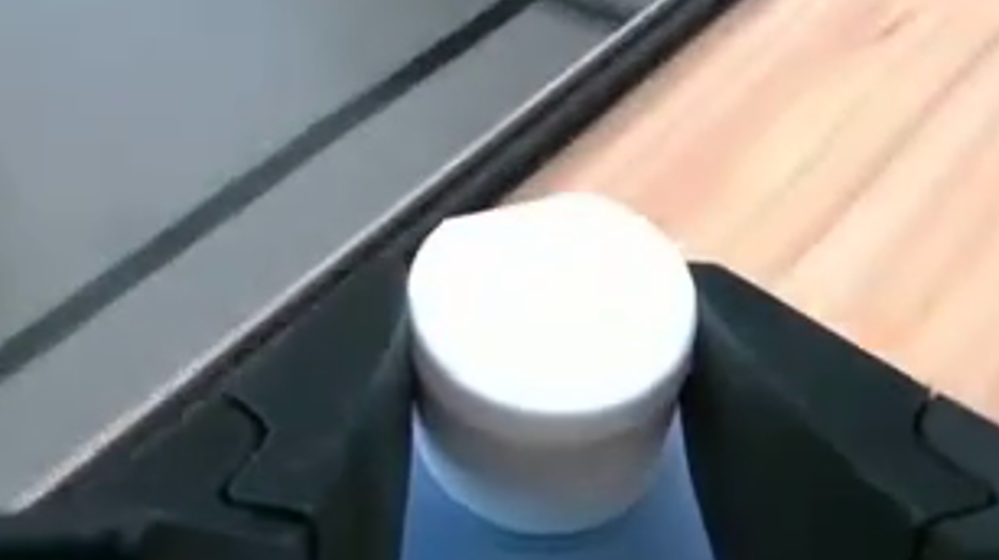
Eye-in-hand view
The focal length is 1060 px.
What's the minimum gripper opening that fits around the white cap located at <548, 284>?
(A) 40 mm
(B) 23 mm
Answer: (B)
